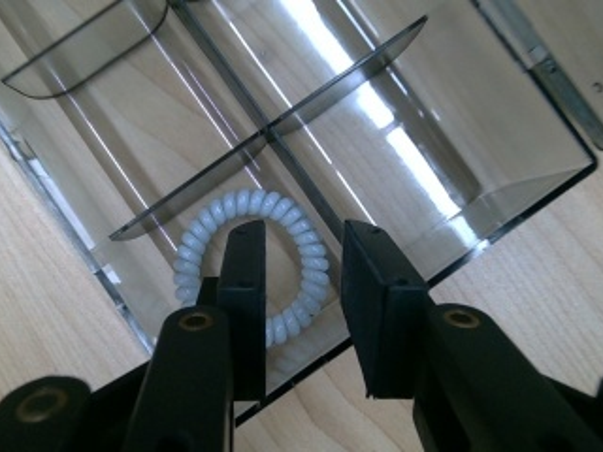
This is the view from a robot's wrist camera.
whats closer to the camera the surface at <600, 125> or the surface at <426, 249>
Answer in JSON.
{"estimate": "surface at <600, 125>"}
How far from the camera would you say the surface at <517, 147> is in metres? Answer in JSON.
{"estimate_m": 0.154}
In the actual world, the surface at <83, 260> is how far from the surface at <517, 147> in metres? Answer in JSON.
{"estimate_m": 0.163}
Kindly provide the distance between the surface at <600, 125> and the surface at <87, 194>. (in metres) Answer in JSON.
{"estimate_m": 0.159}
